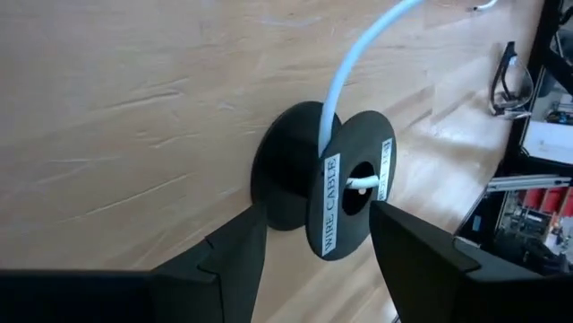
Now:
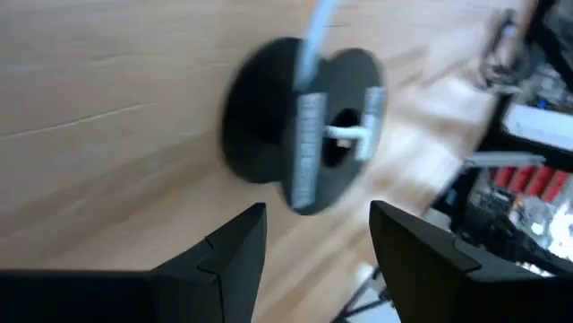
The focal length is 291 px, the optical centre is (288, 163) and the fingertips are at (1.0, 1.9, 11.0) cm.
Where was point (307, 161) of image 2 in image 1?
[331, 213]
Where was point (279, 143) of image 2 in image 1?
[307, 196]
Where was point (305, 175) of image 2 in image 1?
[330, 225]
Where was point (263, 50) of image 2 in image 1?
[288, 114]
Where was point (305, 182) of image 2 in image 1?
[331, 231]
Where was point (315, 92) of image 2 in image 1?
[335, 154]
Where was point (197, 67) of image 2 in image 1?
[232, 137]
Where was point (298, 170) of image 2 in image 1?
[324, 222]
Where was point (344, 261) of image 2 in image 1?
[370, 299]
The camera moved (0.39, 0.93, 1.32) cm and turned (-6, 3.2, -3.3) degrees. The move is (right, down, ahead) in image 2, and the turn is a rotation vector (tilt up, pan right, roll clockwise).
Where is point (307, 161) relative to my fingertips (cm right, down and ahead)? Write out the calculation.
Match in image 1: (331, 213)
Lens distortion: small
Without the rotation = (331, 213) rotated by (6, -3.2, 3.3) degrees = (312, 184)
Shift in y = 184 - 161 = 23 px
Pixels from centre = 184 - 163 = 21 px
Depth = (focal length * move down - pixels from centre * move ahead) / shift = (291 * 0.93 - 21 * 1.32) / 23 = (270.63 - 27.72) / 23 = 242.91 / 23 = 10.6 cm
Right of the camera = (x - centre x) * depth / focal length = (307 - 288) * 10.6 / 291 = 0.7 cm
Down from the camera = (y - centre y) * depth / focal length = (161 - 163) * 10.6 / 291 = -0.1 cm
From the fingertips = (right, down, depth) - fingertips = (0.7, -0.1, 10.6) - (1.0, 1.9, 11.0) = (-0.3, -2.0, -0.4) cm
Would the fingertips close on that exact spot? no
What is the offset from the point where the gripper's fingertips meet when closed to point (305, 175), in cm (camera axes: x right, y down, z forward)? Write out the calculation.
Match in image 1: (330, 225)
Lens distortion: small
Without the rotation = (330, 225) rotated by (6, -3.2, 3.3) degrees = (310, 195)
Shift in y = 195 - 175 = 20 px
Pixels from centre = 195 - 163 = 32 px
Depth = (focal length * move down - pixels from centre * move ahead) / shift = (291 * 0.93 - 32 * 1.32) / 20 = (270.63 - 42.24) / 20 = 228.39 / 20 = 11.4 cm
Right of the camera = (x - centre x) * depth / focal length = (305 - 288) * 11.4 / 291 = 0.7 cm
Down from the camera = (y - centre y) * depth / focal length = (175 - 163) * 11.4 / 291 = 0.5 cm
From the fingertips = (right, down, depth) - fingertips = (0.7, 0.5, 11.4) - (1.0, 1.9, 11.0) = (-0.3, -1.4, 0.4) cm
Would the fingertips close on that exact spot? maybe
